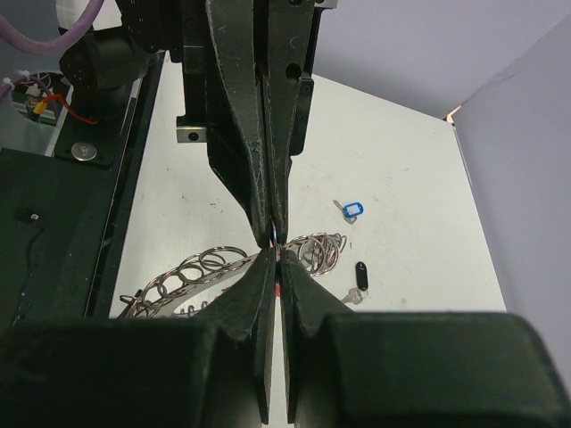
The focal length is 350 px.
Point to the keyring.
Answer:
(204, 265)

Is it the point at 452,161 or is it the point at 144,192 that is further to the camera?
the point at 452,161

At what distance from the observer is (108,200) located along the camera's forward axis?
45.4 cm

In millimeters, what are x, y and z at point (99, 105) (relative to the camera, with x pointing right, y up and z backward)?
(-247, 144, -467)

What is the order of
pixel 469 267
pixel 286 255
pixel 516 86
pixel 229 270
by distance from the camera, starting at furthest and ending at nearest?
pixel 516 86 > pixel 469 267 > pixel 229 270 > pixel 286 255

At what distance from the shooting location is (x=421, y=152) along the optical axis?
78.9 centimetres

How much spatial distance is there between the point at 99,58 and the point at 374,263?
486 millimetres

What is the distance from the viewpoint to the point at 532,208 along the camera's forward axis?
682mm

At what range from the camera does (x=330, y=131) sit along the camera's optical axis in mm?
694

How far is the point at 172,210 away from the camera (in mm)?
485

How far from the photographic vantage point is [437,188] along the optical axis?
0.754 meters

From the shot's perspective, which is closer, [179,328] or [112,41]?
[179,328]

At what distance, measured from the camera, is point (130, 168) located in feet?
1.603

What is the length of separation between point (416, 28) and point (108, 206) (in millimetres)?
669

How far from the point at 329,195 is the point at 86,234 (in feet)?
1.239

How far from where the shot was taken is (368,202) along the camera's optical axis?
2.127 ft

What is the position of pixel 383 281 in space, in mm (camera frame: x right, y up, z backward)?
(165, -114, -582)
